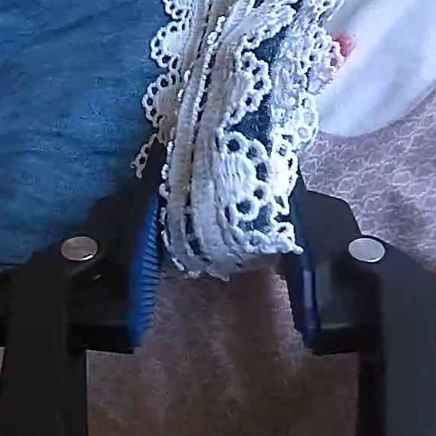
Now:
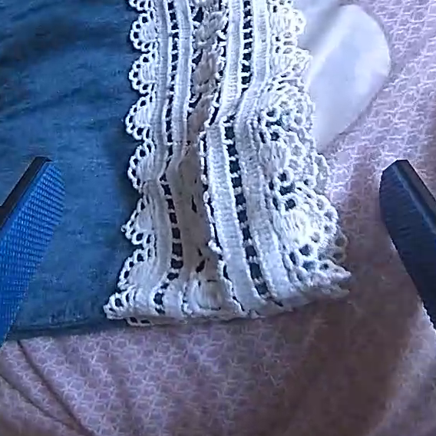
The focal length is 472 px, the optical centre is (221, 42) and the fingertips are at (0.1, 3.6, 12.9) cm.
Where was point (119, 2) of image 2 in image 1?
out of view
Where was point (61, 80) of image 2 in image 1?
[91, 2]
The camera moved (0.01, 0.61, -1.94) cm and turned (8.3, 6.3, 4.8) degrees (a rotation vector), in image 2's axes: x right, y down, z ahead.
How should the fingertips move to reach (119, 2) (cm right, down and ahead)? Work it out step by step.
Same point in image 1: out of view, so can't triangulate
Depth by eye ≈ 19.9 cm
Right of the camera = (x − centre x) × depth / focal length = (119 − 221) × 19.9 / 472 = -4.3 cm
Down from the camera = (y − centre y) × depth / focal length = (2 − 42) × 19.9 / 472 = -1.7 cm
Offset = (right, down, depth) − fingertips = (-4.3, -1.7, 19.9) − (0.1, 3.6, 12.9) = (-4.4, -5.3, 7.0) cm
Between the fingers? no
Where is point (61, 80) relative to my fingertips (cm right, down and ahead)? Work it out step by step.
Same point in image 1: (91, 2)
Lens distortion: too large to triangulate
Depth by eye ≈ 18.8 cm
Right of the camera ≈ -6.7 cm
Down from the camera ≈ 1.6 cm
Offset = (right, down, depth) − fingertips = (-6.7, 1.6, 18.8) − (0.1, 3.6, 12.9) = (-6.8, -2.0, 5.9) cm
Between the fingers? no
